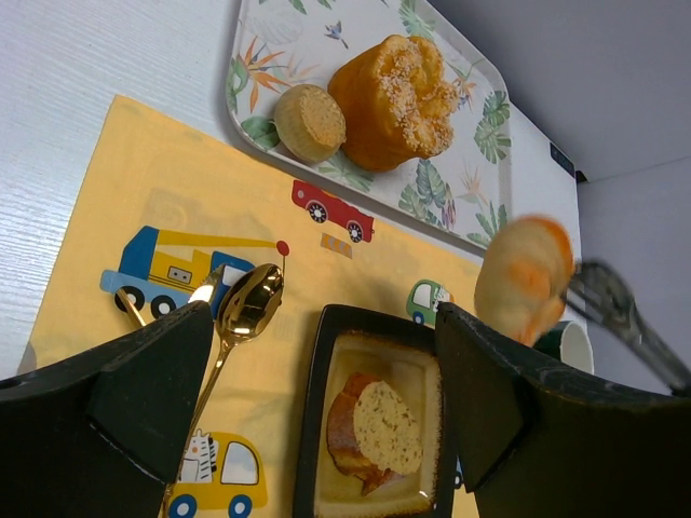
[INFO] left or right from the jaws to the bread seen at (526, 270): right
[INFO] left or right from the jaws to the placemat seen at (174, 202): left
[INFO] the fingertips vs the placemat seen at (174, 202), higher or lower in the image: lower
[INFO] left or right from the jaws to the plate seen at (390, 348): right
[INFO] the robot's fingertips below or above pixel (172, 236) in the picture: below
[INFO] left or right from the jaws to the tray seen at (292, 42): left
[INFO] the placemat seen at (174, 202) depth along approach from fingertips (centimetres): 14.9
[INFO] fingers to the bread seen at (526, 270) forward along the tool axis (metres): 0.098
